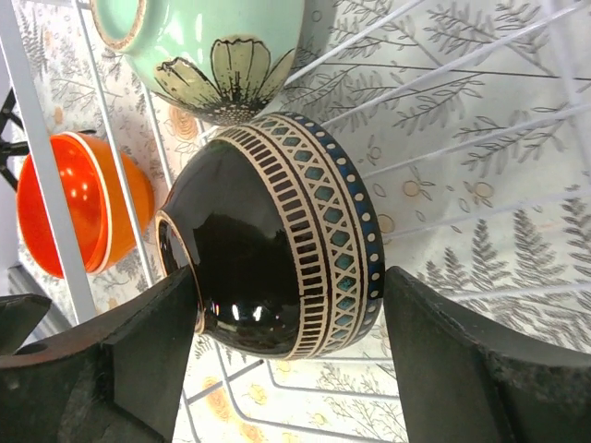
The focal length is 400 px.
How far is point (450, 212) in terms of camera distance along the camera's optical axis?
19.0 cm

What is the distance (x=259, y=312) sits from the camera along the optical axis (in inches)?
5.36

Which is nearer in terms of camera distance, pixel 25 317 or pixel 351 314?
pixel 351 314

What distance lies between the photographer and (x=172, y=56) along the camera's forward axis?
0.180 m

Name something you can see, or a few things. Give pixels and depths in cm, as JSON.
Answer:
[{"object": "dark brown bowl", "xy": [285, 250], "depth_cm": 12.9}]

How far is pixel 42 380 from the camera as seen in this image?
0.185 feet

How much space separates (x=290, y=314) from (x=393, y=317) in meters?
0.034

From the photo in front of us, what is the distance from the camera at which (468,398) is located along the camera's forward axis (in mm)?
76

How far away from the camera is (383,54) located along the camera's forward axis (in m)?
0.198

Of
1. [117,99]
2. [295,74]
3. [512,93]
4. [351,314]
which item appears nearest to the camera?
[351,314]

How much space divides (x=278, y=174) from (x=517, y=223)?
0.110m

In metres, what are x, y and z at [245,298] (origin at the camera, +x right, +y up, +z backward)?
(-0.017, -0.026, -0.136)

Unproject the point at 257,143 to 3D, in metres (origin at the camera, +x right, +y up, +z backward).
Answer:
(-0.014, 0.028, -0.142)

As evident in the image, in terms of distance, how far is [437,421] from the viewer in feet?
0.304

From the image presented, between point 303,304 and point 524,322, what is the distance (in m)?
0.110

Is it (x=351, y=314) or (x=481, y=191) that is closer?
(x=351, y=314)

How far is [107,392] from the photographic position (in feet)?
0.248

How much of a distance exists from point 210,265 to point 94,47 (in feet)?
1.082
